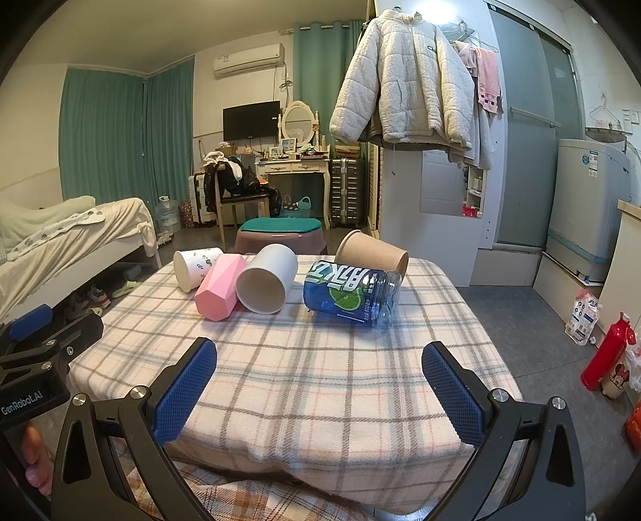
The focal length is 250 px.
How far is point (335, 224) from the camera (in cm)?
246.2
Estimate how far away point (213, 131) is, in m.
2.544
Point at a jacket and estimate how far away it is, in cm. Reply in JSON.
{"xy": [410, 103], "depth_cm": 84.2}
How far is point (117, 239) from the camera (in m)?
1.193
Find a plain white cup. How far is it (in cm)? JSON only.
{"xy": [263, 284], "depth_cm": 30.9}
